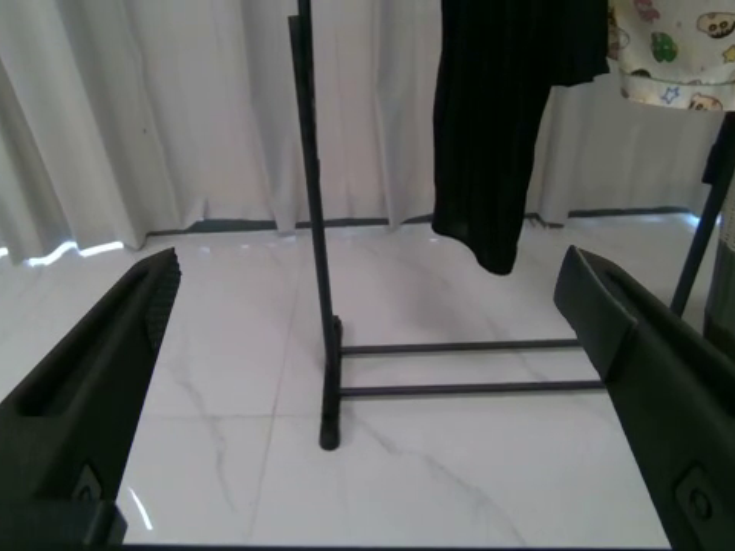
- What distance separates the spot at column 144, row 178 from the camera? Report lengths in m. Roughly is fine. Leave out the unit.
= 1.70
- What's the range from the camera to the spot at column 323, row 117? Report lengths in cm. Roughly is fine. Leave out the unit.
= 165
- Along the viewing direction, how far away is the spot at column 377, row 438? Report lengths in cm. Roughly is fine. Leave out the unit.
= 99
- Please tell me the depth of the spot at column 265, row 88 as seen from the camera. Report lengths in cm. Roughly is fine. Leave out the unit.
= 159
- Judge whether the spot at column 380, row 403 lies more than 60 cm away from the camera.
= yep
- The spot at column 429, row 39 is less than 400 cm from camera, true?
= yep
